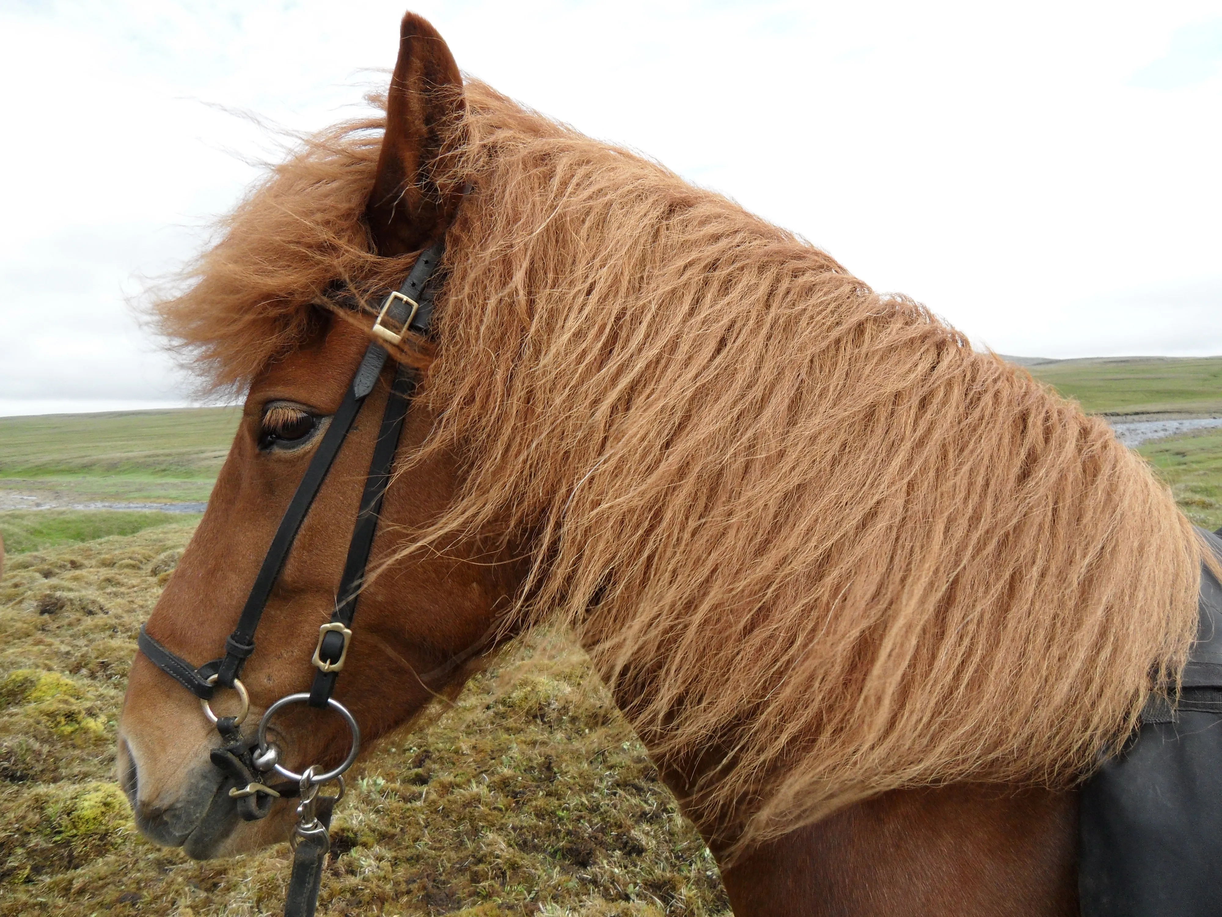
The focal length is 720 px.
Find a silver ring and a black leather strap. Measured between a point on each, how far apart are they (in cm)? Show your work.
Silver ring: at (330, 706), depth ≈ 55.5 cm
Black leather strap: at (363, 530), depth ≈ 52.9 cm
Gap in the image plane ≈ 14.2 cm
Depth gap = 55.5 − 52.9 = 2.6 cm
Total distance = √(gap in the image plane² + depth gap²) = √(14.2² + 2.6²) = 14.4 cm
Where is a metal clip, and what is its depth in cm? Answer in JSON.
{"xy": [312, 808], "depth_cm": 58.6}
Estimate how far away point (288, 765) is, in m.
0.571
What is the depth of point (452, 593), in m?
0.556
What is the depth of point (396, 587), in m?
0.546
